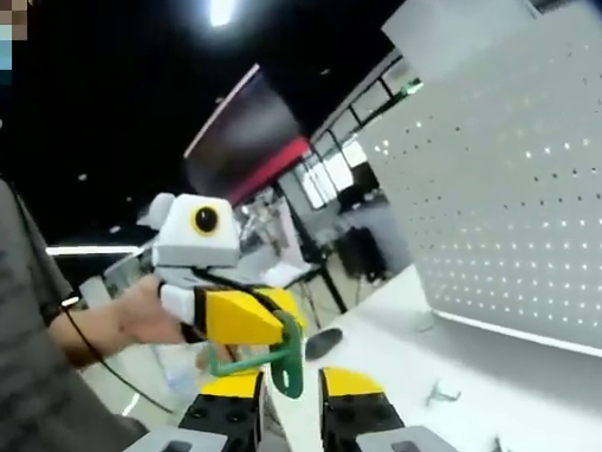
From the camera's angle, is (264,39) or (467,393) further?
(264,39)

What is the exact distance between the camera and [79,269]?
374.3 centimetres

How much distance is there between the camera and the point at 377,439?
4.6cm

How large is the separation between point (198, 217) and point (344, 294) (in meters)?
2.645

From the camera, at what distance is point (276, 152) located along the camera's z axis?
0.727 m

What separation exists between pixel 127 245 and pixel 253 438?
5.628m

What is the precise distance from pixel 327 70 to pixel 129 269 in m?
5.430

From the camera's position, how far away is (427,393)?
0.860 feet

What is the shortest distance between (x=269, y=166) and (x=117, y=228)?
502.7 cm

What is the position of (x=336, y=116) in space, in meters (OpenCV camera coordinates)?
(0.720, -2.214, 4.681)

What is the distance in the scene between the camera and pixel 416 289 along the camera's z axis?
1.831ft

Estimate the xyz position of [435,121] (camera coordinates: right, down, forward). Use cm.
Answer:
(16.8, -13.5, 26.2)

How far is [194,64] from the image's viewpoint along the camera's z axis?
6.490 feet

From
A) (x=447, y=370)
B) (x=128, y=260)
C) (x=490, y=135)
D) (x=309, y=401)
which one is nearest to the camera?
(x=490, y=135)

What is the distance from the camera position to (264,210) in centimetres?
489.6

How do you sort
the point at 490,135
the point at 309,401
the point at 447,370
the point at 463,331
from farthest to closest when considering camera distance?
the point at 309,401, the point at 463,331, the point at 447,370, the point at 490,135

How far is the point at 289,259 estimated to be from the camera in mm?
973

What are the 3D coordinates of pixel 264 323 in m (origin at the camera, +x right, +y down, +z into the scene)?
(-0.017, 0.044, 0.107)

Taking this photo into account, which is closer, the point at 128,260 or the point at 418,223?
the point at 418,223

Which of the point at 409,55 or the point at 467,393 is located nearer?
the point at 467,393

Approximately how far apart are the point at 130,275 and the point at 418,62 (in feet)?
20.651

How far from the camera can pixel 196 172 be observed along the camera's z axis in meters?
0.971

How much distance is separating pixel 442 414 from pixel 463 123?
357 mm
